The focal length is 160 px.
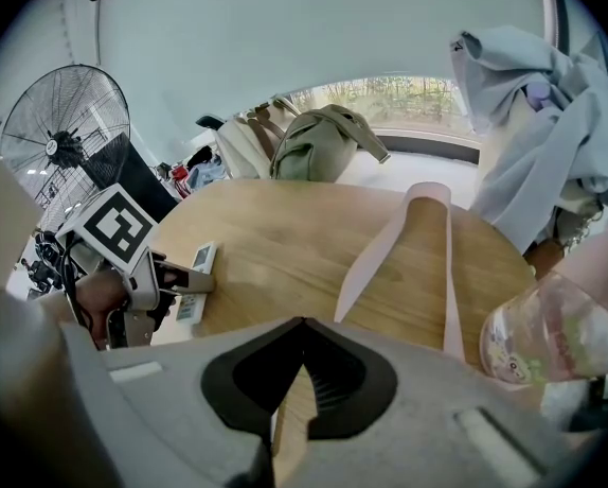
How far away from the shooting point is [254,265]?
237 millimetres

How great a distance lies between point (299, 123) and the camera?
28.2 cm

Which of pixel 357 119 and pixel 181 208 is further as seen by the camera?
pixel 181 208

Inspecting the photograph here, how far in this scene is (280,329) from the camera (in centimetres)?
9.0

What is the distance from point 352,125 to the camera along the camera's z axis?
30.6cm

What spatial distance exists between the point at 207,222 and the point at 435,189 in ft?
1.590

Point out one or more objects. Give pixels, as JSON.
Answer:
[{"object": "fan", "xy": [60, 125]}]

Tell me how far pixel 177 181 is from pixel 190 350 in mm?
1595

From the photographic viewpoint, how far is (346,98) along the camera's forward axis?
0.551 meters

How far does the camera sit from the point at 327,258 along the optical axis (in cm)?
20.8

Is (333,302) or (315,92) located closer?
(333,302)

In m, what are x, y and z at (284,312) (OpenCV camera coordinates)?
(-0.023, 0.081, 0.180)

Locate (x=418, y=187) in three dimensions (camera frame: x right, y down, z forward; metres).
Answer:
(0.177, -0.086, 0.205)

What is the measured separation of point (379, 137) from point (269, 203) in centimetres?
44.2

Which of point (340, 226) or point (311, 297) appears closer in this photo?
point (311, 297)

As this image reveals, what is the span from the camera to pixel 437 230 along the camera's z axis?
17.8cm

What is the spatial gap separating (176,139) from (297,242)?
144.7 centimetres

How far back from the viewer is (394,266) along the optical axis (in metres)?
0.172
